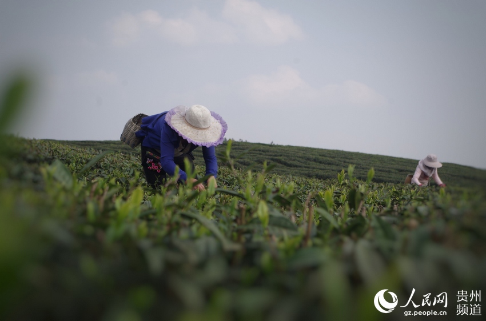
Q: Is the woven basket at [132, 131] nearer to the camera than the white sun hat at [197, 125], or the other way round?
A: The white sun hat
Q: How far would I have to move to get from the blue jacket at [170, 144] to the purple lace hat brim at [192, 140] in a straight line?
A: 0.23 m
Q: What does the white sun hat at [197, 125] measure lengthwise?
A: 0.43 m
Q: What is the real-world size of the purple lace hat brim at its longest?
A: 0.44 m
